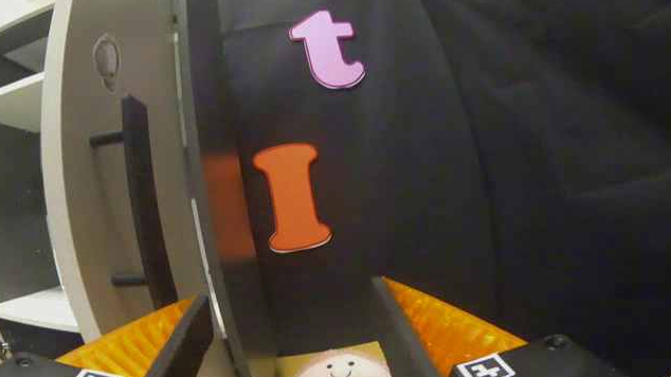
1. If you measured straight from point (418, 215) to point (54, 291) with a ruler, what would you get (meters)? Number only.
0.951
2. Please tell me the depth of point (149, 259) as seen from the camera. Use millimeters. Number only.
169
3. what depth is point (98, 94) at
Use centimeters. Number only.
18.0
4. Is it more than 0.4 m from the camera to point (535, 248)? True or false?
true
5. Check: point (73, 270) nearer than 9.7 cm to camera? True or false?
false
